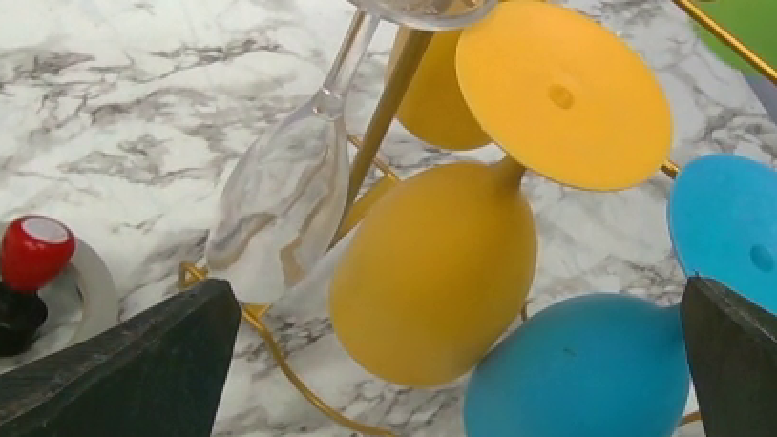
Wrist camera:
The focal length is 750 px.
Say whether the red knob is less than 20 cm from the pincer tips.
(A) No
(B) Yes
(A)

